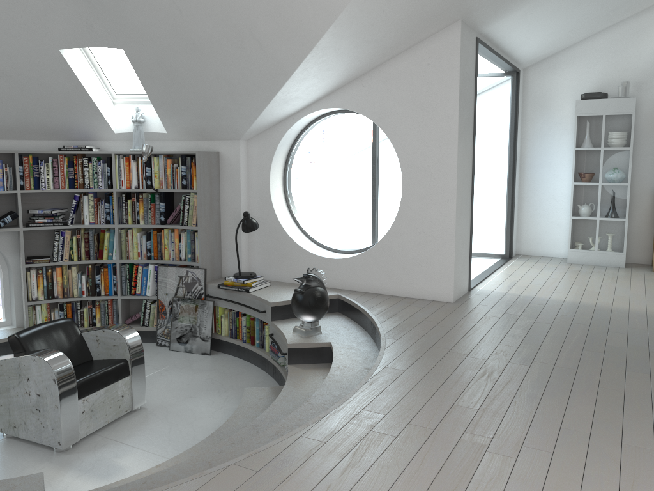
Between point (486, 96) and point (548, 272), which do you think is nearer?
point (548, 272)

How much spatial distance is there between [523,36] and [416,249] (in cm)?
264

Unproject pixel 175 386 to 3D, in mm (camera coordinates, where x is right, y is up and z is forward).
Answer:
(-1326, -1379, 4948)

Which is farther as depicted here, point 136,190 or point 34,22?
point 136,190

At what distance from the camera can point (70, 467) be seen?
12.0 ft

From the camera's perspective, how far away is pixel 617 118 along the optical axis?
26.4 meters

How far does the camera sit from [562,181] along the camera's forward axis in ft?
24.1

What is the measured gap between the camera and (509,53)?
21.0 ft

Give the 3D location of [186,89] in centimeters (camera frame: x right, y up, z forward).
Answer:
(-130, 128, 525)

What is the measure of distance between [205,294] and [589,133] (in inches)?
1004

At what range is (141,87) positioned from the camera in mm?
18941

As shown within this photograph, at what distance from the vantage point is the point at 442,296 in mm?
5128

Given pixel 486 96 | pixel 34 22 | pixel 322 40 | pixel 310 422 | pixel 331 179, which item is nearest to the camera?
pixel 310 422

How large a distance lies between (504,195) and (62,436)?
2704 centimetres

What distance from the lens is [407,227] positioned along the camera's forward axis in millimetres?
5221

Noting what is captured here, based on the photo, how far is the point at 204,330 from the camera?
5.76 metres

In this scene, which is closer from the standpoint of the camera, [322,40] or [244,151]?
[322,40]

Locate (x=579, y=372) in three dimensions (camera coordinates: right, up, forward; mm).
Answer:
(1527, -869, 3421)

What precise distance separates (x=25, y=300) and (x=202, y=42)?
3294 mm

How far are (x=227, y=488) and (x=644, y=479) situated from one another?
1.66 m

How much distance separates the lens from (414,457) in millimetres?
2439

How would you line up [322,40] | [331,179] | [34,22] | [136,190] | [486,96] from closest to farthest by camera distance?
[322,40], [34,22], [136,190], [331,179], [486,96]

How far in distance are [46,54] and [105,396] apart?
3.00 m
